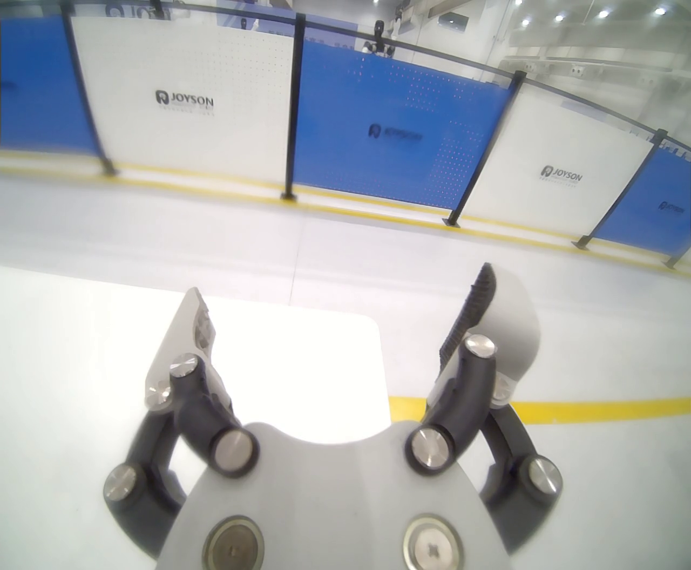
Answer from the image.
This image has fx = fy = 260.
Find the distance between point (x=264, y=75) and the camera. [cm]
163.9 centimetres
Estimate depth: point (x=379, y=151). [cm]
194.7 centimetres
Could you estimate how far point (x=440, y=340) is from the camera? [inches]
50.8 inches
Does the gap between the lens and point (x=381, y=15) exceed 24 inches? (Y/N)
Y
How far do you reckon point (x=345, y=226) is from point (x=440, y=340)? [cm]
103.3 centimetres
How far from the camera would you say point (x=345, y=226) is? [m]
1.912 metres
